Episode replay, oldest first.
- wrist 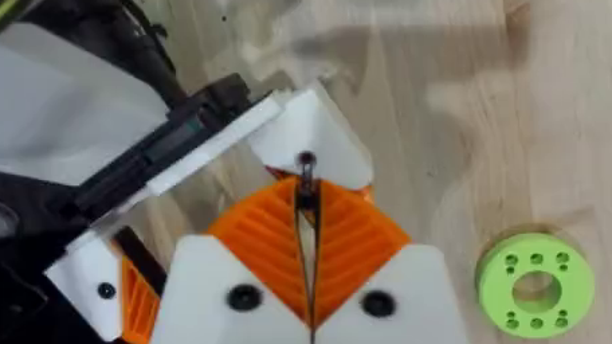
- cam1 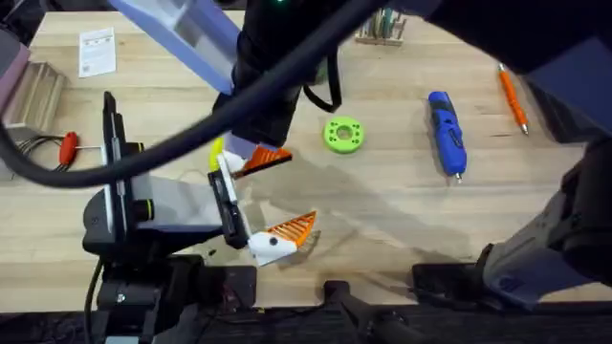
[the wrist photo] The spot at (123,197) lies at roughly 23.8 cm from the camera.
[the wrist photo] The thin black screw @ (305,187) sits 18.7 cm from the camera.
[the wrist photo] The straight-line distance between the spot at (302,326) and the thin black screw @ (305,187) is 6.7 cm.
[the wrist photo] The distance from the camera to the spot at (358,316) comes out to 13.4 cm.
